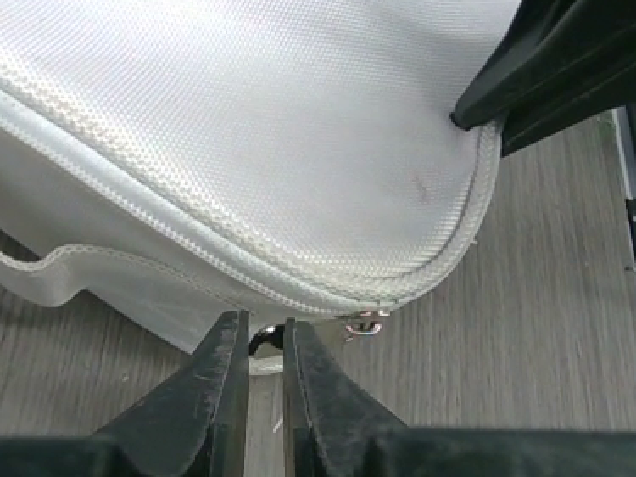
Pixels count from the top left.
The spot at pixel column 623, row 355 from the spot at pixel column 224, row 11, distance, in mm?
Around 236 millimeters.
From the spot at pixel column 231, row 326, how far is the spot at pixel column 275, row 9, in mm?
Around 106 millimeters.
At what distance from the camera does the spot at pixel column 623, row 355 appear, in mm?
Around 309 millimeters.
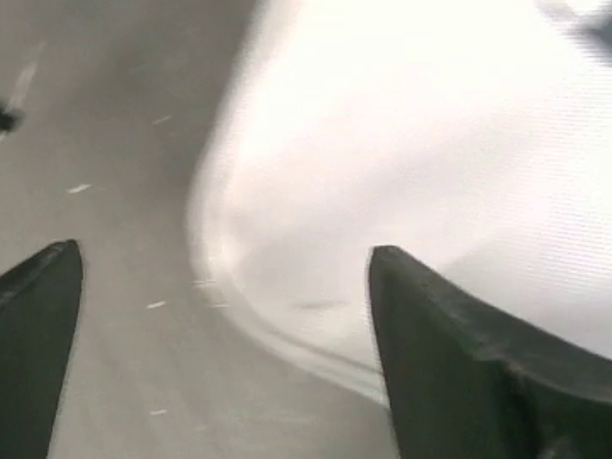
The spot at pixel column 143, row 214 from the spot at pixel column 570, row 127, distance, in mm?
Around 209 millimeters.
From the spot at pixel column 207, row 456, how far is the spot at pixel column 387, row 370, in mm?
Around 190 millimeters.
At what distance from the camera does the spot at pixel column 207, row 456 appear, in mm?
Around 302 millimeters.
